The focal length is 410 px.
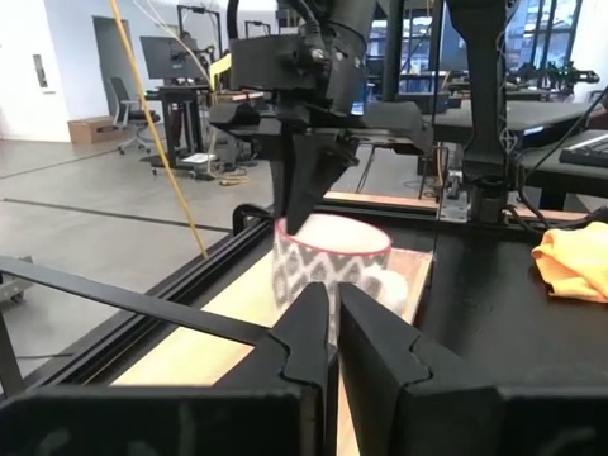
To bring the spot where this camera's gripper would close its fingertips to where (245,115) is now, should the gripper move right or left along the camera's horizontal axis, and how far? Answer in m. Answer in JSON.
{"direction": "left", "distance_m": 0.056}

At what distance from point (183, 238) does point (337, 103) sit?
2.489 metres

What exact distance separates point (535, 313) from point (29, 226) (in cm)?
328.2

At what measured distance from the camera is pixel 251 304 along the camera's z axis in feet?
1.367

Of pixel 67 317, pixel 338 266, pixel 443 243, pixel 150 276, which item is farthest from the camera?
pixel 150 276

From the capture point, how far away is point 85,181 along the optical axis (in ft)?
12.860

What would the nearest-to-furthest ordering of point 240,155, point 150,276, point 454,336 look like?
point 454,336, point 150,276, point 240,155

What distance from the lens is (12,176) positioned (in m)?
4.125

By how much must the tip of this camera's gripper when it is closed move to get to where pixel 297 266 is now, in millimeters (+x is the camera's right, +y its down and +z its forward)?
(-12, 5, 161)

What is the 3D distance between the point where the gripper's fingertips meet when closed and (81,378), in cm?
34.4

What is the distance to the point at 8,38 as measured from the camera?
16.093 feet

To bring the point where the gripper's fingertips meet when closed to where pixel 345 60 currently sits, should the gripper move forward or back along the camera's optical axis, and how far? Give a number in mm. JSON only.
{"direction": "forward", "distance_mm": 199}

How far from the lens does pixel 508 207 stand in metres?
0.695

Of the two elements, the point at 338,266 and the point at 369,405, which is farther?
the point at 338,266

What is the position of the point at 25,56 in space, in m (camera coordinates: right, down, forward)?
(-3.449, -2.130, 4.963)

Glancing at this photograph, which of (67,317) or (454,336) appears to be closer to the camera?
(454,336)

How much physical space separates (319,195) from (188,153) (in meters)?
4.278

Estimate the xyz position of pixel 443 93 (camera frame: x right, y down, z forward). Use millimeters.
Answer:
(371, -359, 1100)

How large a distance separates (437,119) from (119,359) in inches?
35.83

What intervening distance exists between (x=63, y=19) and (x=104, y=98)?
101.2 cm

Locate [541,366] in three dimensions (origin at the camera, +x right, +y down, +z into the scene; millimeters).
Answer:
(219, 128, 379)

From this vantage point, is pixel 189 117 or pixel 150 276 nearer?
pixel 150 276

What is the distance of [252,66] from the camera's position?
0.291m

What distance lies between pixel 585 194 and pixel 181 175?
3807 mm

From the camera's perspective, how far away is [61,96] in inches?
199.96

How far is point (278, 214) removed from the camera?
0.315 m

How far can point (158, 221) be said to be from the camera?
115.87 inches
